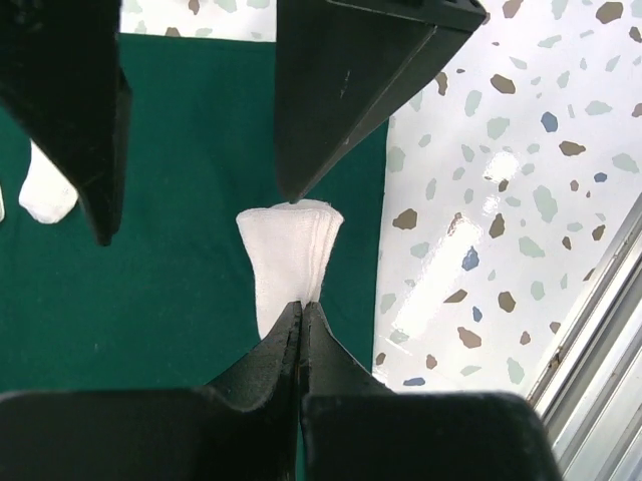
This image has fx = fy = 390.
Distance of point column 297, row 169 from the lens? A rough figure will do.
14 cm
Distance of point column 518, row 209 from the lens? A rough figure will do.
30 cm
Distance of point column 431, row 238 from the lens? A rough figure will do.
30 cm
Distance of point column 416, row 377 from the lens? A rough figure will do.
30 cm
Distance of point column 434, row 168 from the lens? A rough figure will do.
30 cm
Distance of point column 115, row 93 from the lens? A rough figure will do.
7 cm
